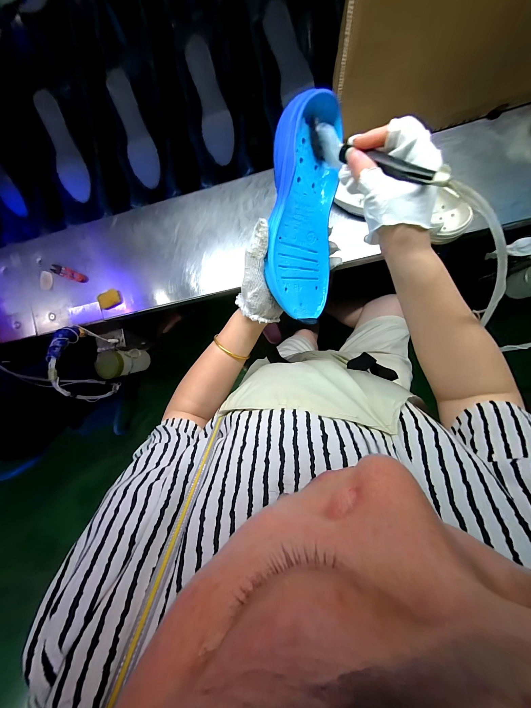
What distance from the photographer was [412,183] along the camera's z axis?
223 mm

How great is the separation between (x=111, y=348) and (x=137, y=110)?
0.572 metres

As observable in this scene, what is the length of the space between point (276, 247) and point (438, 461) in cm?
26.3

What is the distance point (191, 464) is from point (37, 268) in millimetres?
718

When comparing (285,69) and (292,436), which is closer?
(292,436)

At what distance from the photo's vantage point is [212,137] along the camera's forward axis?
581 millimetres

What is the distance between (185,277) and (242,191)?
23.1 cm

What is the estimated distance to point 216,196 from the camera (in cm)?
55.7

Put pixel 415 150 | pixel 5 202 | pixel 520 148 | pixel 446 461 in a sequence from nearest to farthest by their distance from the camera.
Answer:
pixel 446 461, pixel 415 150, pixel 520 148, pixel 5 202

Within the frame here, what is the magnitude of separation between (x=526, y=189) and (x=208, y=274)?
2.246 ft

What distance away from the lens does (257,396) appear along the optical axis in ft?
0.929

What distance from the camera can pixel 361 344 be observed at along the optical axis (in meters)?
0.643

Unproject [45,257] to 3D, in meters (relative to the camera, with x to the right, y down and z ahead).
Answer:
(-0.564, -0.248, 0.631)

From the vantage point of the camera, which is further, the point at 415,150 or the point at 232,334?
the point at 232,334

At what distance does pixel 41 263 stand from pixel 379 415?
83.8 cm

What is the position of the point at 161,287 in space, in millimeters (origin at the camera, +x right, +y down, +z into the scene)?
(-251, -161, 591)

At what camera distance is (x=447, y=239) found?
473 mm

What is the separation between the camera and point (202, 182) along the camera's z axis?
1.977ft

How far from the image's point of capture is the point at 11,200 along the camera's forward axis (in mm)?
668

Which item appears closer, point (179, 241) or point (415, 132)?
point (415, 132)

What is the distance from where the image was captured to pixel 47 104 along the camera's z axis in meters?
0.576

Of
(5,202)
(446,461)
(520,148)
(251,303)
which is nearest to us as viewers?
(446,461)

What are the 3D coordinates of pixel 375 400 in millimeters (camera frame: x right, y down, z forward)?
(119, 50, 264)
